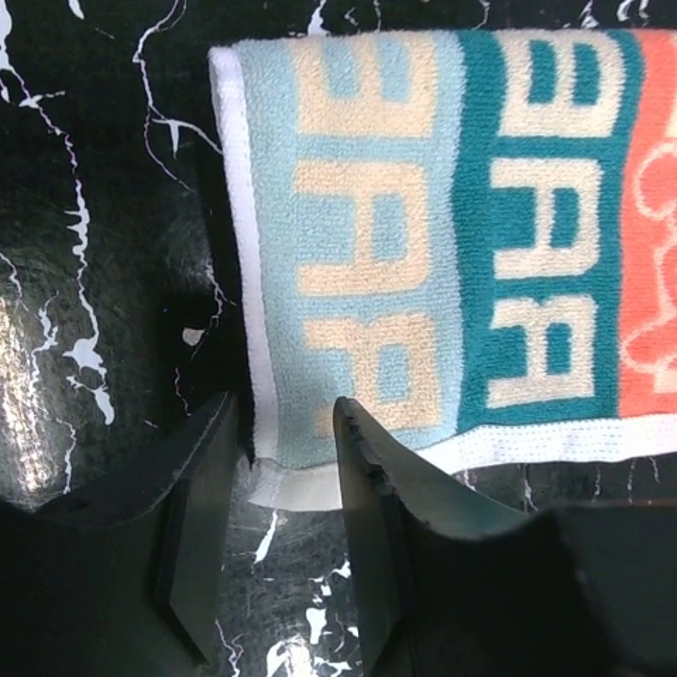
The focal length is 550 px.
The TCP must translate sideways to align with the towel near (490, 222), by 5.9 cm to the right.
Measured along the approach axis, the fingertips are short of the towel near (490, 222) by 5.0 cm.
